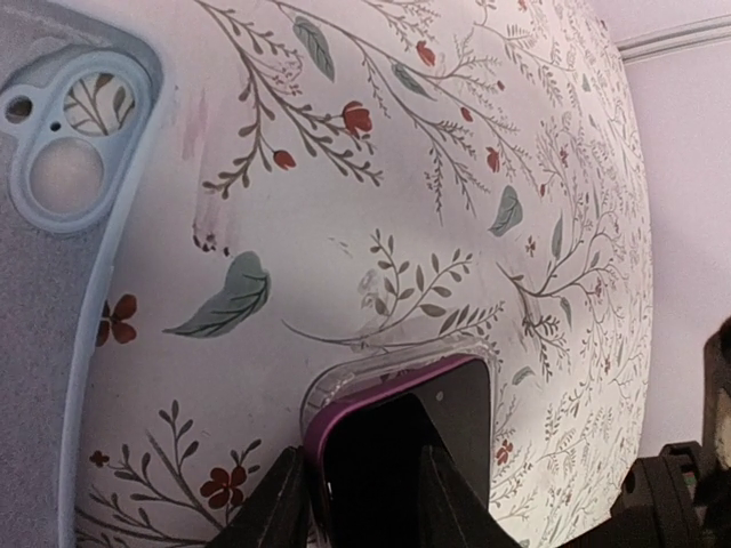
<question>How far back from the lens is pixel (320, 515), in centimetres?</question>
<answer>8.6 centimetres</answer>
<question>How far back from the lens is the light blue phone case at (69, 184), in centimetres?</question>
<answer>6.2 centimetres</answer>
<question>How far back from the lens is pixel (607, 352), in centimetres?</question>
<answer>27.5 centimetres</answer>
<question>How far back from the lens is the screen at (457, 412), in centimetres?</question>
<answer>11.1 centimetres</answer>
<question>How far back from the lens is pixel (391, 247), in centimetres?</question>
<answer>12.0 centimetres</answer>
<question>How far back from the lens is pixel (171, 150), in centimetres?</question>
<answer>7.9 centimetres</answer>
